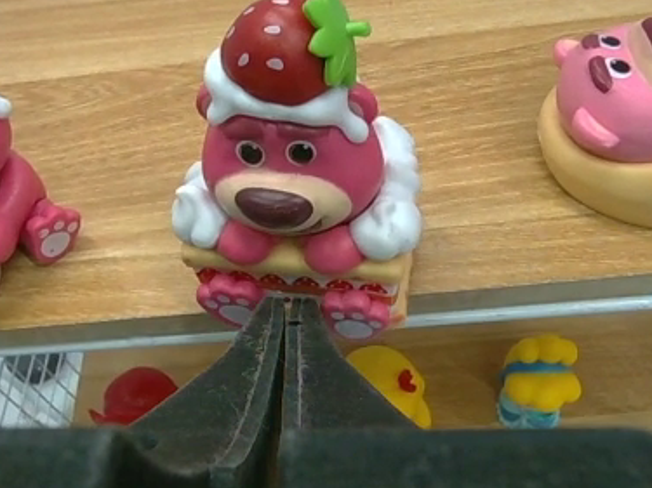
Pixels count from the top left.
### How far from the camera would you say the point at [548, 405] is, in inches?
Maybe 10.4 in.

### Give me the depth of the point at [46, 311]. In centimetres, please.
Approximately 16.7 cm.

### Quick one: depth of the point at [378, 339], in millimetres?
Roughly 334 mm from the viewpoint.

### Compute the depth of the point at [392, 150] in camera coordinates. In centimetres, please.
The depth is 14.1 cm.

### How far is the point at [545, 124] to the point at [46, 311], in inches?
roughly 5.2 in

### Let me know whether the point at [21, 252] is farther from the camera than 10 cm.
yes

